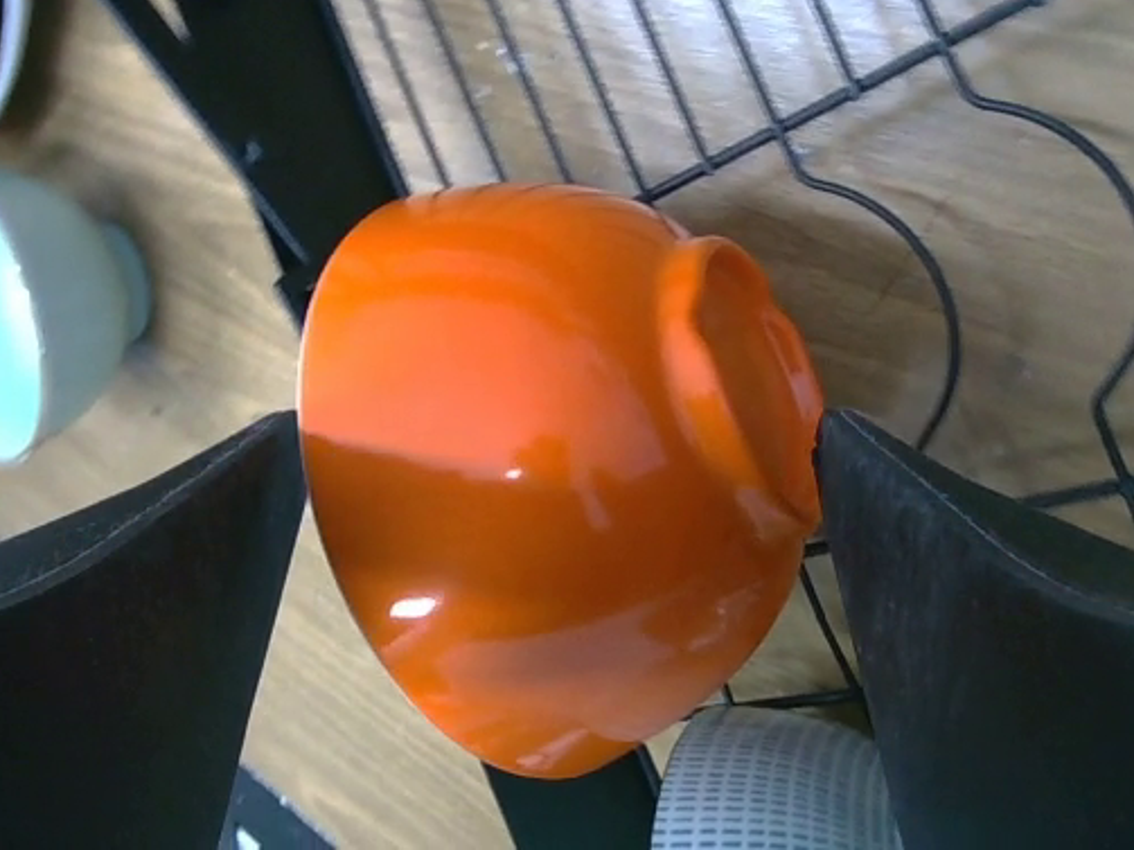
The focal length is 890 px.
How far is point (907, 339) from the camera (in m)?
0.204
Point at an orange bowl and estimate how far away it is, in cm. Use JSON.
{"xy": [560, 404], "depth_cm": 13.1}
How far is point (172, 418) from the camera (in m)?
0.378
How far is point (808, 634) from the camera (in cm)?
23.6
